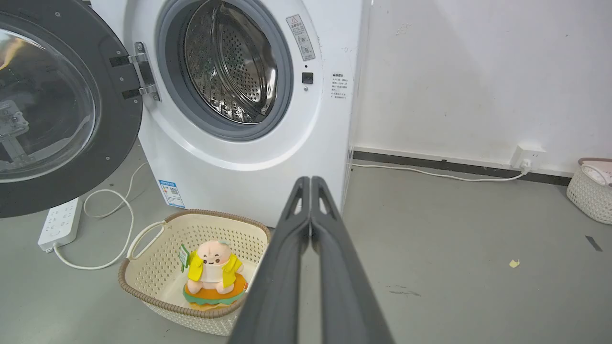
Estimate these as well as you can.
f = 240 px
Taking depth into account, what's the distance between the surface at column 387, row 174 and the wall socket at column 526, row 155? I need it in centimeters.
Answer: ~53.1 cm
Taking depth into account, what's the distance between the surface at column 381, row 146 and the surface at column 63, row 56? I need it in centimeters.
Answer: ~104.5 cm
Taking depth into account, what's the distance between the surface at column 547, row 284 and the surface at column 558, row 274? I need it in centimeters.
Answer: ~6.1 cm
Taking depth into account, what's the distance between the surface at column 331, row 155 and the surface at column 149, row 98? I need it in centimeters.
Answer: ~50.2 cm
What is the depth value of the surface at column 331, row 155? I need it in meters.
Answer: ~0.538 m
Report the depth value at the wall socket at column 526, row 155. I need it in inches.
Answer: ~35.4 in
